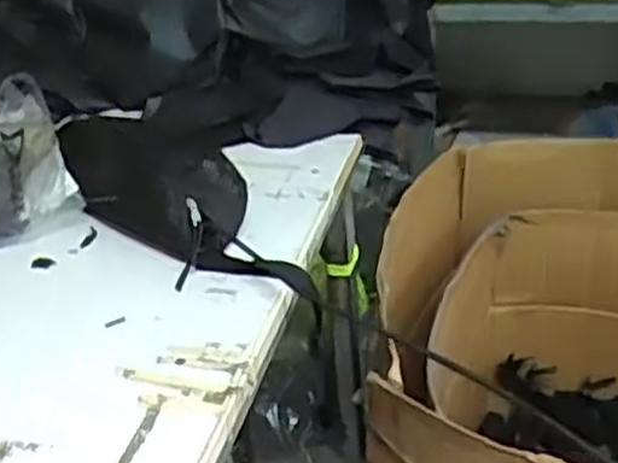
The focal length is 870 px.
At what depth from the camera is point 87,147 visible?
0.843 meters

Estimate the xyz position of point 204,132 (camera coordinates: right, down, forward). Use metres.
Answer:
(-0.123, -0.117, 1.008)

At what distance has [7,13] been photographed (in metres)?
1.133

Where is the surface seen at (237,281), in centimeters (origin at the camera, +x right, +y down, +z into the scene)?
(-6.3, 4.4, 75.8)

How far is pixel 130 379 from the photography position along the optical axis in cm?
65.8

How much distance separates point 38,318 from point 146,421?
0.531ft

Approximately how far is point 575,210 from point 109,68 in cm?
67.3

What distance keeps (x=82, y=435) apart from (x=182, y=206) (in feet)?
0.792

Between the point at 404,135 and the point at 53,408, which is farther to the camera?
the point at 404,135

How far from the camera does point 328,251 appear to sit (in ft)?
3.481

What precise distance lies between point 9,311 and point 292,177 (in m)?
0.327

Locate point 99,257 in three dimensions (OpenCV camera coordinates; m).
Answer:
(-0.197, 0.024, 0.806)

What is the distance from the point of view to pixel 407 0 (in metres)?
1.272

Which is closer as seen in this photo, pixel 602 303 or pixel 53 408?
pixel 53 408

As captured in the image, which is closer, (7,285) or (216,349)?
(216,349)

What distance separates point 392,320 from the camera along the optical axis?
1481 millimetres

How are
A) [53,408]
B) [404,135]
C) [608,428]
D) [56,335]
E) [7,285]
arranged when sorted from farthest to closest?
1. [608,428]
2. [404,135]
3. [7,285]
4. [56,335]
5. [53,408]

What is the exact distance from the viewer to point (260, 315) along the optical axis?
71.6cm

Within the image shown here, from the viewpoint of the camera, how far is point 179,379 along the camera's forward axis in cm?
65.6

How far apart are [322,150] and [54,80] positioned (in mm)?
389

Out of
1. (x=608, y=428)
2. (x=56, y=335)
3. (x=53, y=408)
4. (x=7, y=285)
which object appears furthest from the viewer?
(x=608, y=428)

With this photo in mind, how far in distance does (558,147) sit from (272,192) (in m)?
0.553

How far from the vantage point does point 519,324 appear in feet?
4.738
